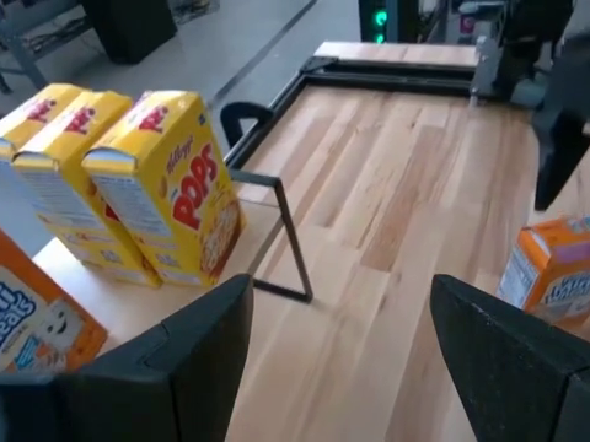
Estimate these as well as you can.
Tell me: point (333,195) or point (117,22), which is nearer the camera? Closer: point (333,195)
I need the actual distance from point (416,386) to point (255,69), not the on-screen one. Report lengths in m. roughly 2.847 m
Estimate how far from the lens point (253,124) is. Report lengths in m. Roughly 0.692 m.
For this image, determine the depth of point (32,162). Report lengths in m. Looks like 0.231 m.
